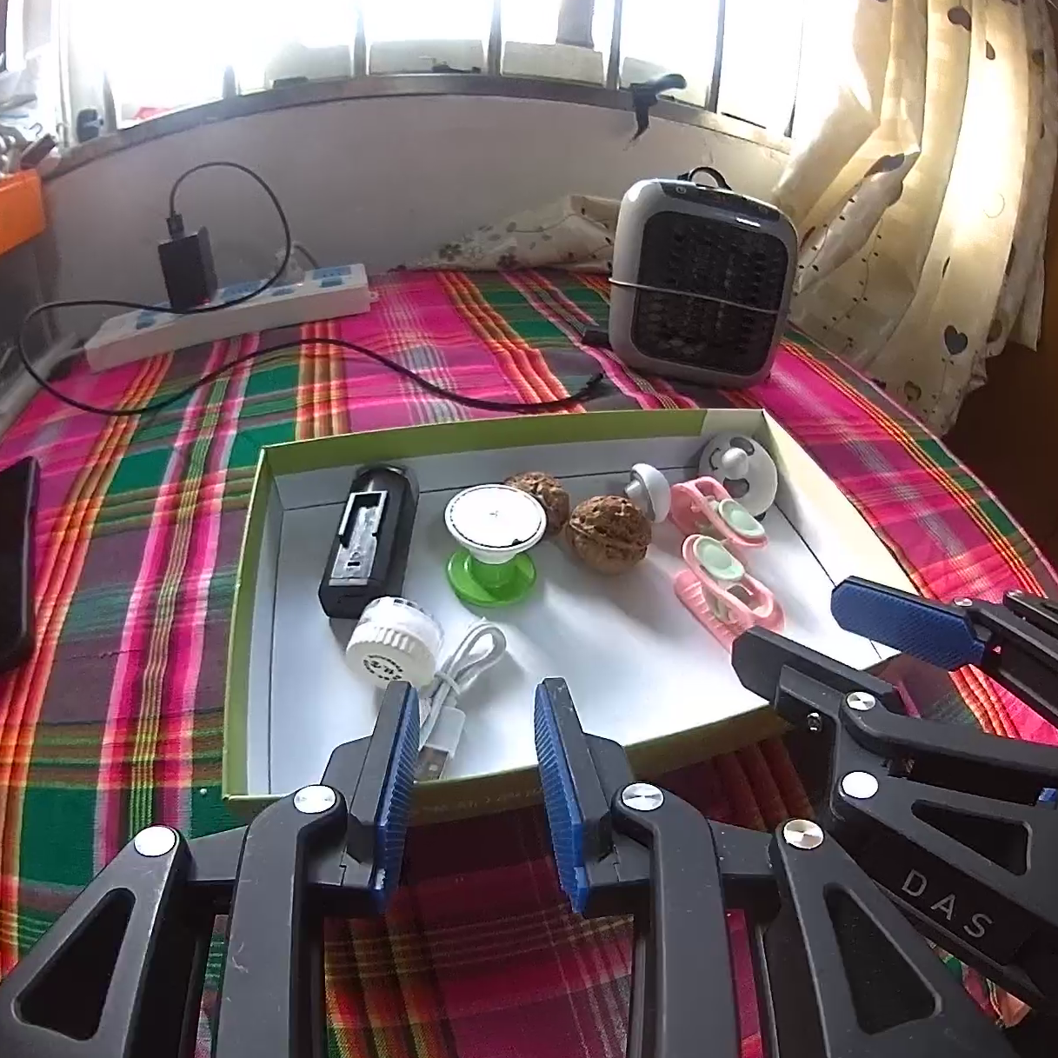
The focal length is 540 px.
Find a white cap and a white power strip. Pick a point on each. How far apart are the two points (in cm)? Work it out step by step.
White cap: pixel (395, 644), depth ≈ 15.0 cm
White power strip: pixel (336, 291), depth ≈ 38.0 cm
Gap in the image plane ≈ 25.3 cm
Depth gap = 38.0 − 15.0 = 23.0 cm
Total distance = √(gap in the image plane² + depth gap²) = √(25.3² + 23.0²) = 34.2 cm
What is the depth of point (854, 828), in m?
0.065
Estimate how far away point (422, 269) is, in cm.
48.3
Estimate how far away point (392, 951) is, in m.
0.114
